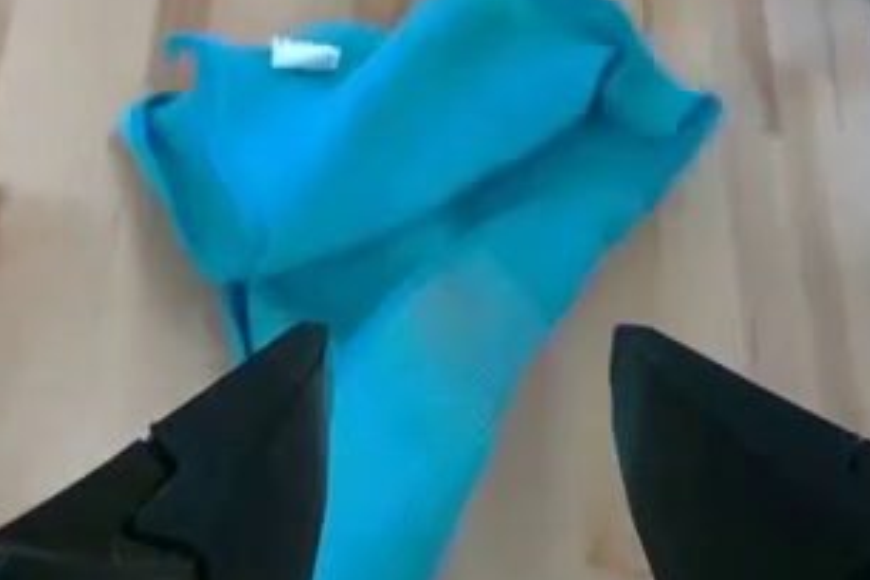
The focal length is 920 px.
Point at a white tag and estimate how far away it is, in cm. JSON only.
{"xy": [305, 52], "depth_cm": 31.1}
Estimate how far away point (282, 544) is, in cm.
7.9
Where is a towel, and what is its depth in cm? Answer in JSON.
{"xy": [453, 365], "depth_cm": 27.0}
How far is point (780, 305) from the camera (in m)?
0.412
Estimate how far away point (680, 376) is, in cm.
8.8
